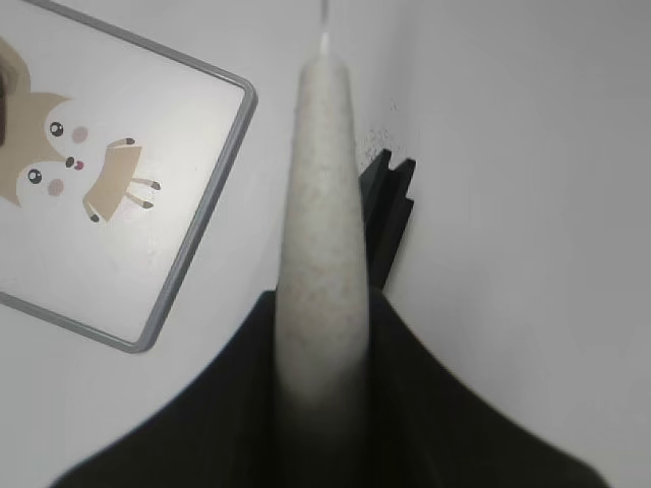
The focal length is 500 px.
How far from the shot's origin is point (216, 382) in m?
0.078

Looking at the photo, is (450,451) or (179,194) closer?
(450,451)

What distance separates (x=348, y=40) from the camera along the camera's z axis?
416 millimetres

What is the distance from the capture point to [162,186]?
1.299 ft

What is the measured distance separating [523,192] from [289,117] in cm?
20.5

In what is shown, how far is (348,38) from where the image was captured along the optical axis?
1.367ft

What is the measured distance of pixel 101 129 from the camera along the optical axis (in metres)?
0.395

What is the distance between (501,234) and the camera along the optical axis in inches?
16.41

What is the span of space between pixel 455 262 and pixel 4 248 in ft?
1.158

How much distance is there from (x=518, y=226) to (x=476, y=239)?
37 mm

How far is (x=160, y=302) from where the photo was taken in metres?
0.390

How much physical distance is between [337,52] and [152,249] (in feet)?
0.719

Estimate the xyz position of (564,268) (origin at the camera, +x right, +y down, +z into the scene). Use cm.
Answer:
(19.7, 3.6, 41.9)

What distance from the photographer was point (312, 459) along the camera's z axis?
0.290ft

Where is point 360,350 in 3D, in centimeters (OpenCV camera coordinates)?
(0.6, 2.3, 9.3)

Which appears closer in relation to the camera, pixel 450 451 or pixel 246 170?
pixel 450 451

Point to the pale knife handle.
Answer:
(322, 203)
